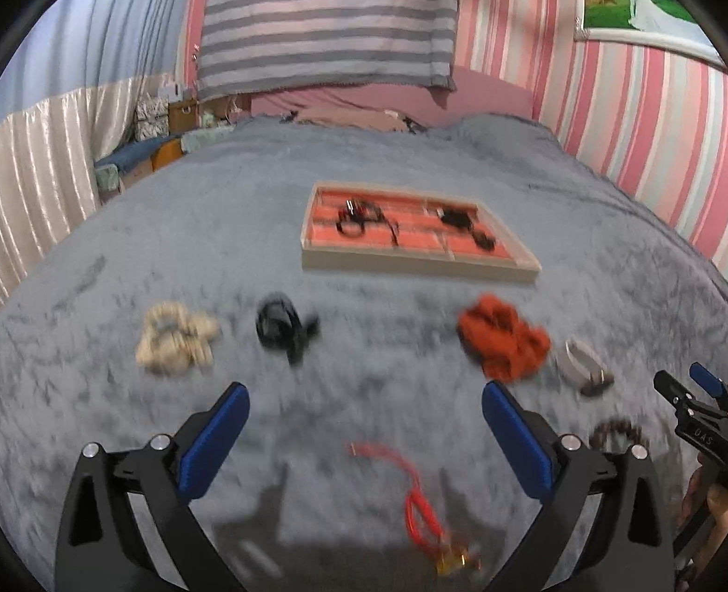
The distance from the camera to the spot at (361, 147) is 96.4 cm.
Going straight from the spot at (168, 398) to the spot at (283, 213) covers 35.5 cm.
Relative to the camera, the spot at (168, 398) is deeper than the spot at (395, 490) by 2.8 cm.
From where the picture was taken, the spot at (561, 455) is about 5.8 cm away.
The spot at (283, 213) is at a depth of 46.1 cm.
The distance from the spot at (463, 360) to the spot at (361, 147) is 94.0 cm.
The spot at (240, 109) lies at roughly 157.4 cm from the camera.
